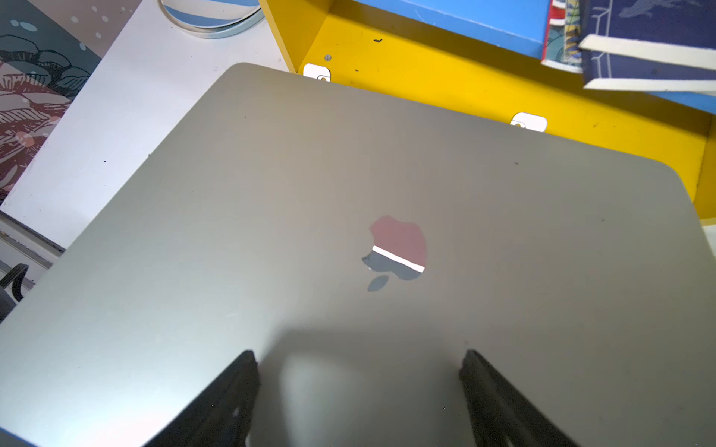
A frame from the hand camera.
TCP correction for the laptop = 0.002 m to the left / 0.028 m up
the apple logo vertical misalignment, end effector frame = 0.023 m up
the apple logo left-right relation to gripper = right
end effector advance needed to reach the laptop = 0.044 m
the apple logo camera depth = 0.118 m
